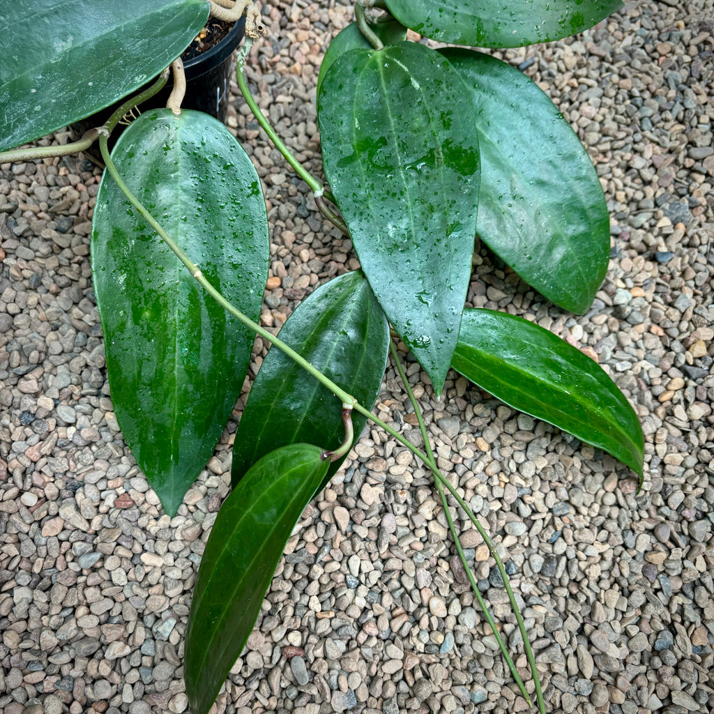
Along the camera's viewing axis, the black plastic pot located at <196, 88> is 582 mm out.
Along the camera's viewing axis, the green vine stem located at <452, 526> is 561 mm out.
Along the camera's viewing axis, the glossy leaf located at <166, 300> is 524 mm out.
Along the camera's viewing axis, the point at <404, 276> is 503 mm out.
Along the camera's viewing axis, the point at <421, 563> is 561 mm out.
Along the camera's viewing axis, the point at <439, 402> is 595 mm out.
